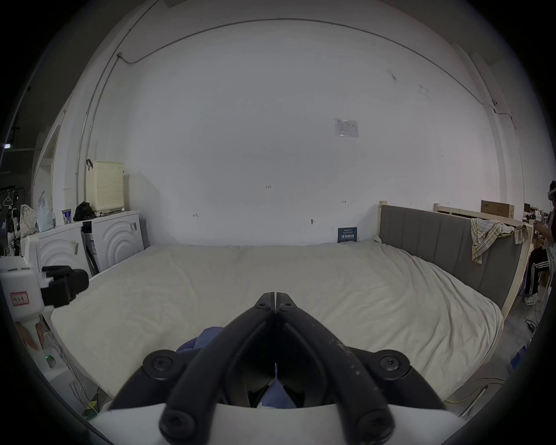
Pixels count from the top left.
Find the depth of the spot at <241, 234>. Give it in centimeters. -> It's about 130.5cm away.
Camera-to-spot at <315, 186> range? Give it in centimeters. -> Depth: 124.0cm.
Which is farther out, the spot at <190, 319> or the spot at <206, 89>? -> The spot at <206, 89> is further away.
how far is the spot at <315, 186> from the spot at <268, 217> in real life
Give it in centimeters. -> My estimate is 44.7cm.
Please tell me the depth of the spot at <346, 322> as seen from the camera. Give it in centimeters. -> Around 42.3cm.
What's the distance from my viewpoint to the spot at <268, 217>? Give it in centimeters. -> Around 128.3cm.
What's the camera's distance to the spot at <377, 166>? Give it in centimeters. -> The camera is 119.9cm from the spot at <377, 166>.
